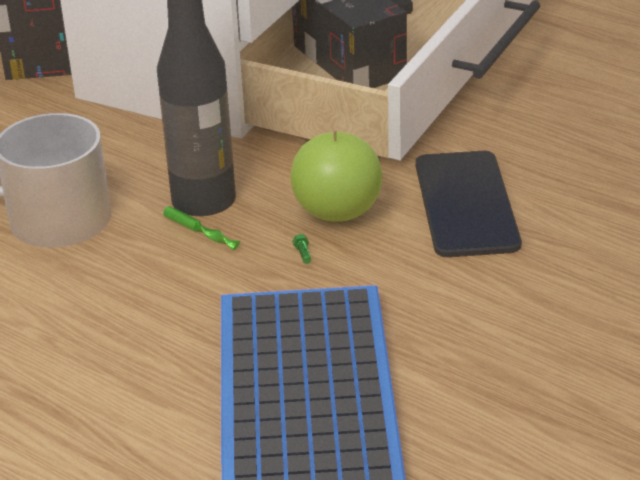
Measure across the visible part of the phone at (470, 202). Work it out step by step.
Actual size: about 7.8 cm
Edge pixels: (426, 213), (507, 194)
Apparent size = sqrt((507 - 426)^2 + (213 - 194)^2) = 83 px
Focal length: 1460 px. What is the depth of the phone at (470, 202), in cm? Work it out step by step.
Depth = focal length * actual size / apparent size = 1460 * 7.8 / 83 = 137.2 cm
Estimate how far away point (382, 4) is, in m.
1.466
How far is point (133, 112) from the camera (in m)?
1.481
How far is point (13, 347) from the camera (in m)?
1.184
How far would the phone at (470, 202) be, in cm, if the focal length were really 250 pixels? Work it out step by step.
Depth = focal length * actual size / apparent size = 250 * 7.8 / 83 = 23.5 cm
